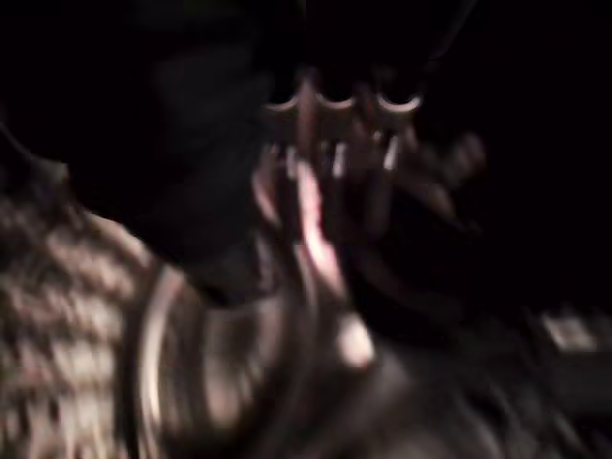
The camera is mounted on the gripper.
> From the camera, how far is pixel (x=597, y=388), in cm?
15.6 centimetres
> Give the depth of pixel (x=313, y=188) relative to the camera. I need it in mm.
174 millimetres
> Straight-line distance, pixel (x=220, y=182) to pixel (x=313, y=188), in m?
0.064 metres
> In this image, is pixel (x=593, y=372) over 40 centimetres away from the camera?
no
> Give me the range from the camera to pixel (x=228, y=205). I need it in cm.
13.6 centimetres
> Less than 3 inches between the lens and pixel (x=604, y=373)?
no
